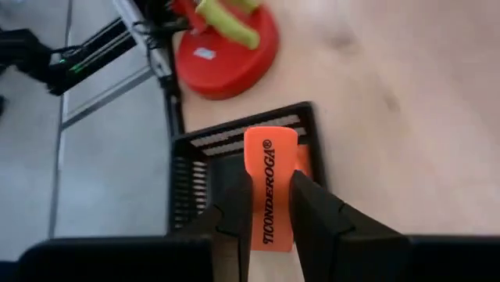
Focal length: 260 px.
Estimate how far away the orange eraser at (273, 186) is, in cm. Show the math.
Real size ≈ 4.9 cm
Edges: (273, 126), (273, 251)
Apparent size = 251 − 126 = 125 px
Distance = focal length × real size / apparent size = 260 × 4.9 / 125 = 10.2 cm
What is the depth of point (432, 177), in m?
0.210
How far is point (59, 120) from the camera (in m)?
2.111
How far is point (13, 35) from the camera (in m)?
0.414
